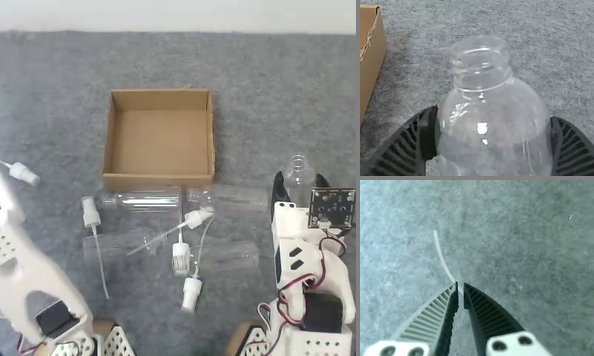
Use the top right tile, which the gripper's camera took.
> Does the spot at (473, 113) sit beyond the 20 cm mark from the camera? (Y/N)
N
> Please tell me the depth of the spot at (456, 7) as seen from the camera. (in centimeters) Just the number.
39.6
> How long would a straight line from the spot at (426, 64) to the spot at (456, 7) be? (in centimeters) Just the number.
10.4
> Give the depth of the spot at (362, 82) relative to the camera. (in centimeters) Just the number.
26.7
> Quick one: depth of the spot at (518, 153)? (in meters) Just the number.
0.123
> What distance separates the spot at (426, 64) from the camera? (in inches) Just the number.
12.9
